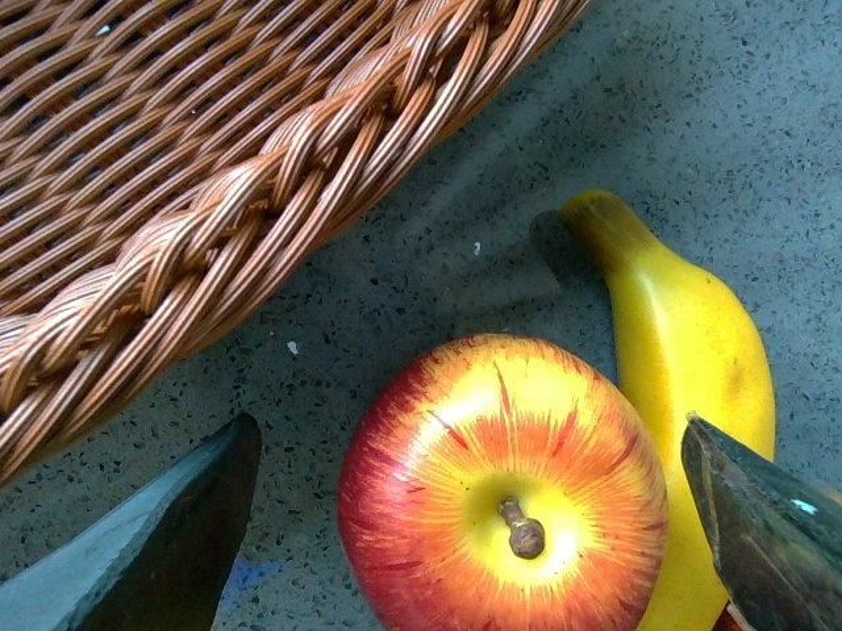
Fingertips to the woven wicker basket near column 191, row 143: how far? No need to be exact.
10 cm

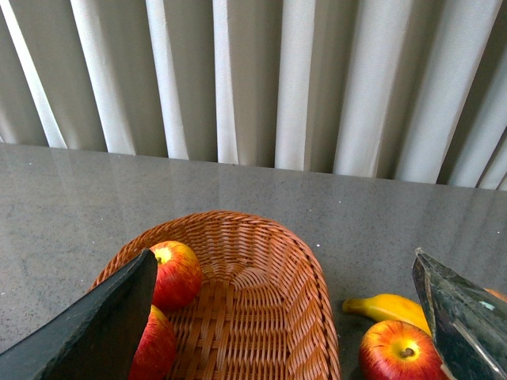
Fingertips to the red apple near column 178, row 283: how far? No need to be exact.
24 cm

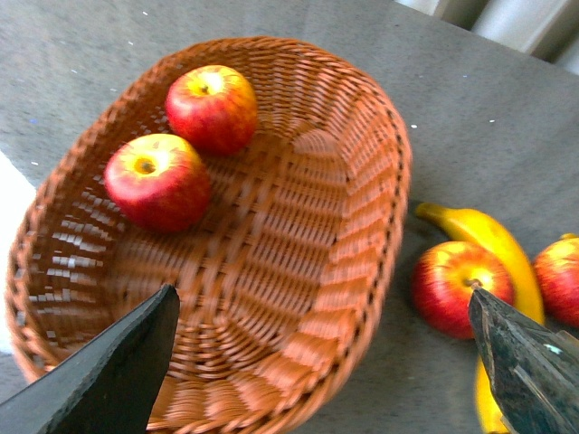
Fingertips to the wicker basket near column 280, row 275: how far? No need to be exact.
18 cm

